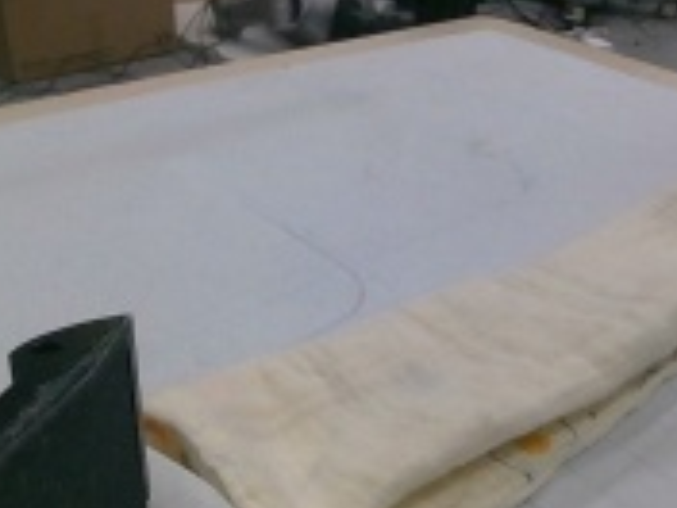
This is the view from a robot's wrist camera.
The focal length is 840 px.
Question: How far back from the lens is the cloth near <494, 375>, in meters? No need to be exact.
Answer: 0.23 meters

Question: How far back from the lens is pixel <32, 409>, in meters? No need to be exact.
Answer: 0.08 meters

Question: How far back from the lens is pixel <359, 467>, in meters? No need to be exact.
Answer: 0.20 meters

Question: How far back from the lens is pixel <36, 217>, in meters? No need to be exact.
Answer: 0.34 meters

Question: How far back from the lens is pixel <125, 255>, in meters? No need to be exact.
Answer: 0.32 meters

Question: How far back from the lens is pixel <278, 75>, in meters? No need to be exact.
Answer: 0.51 meters

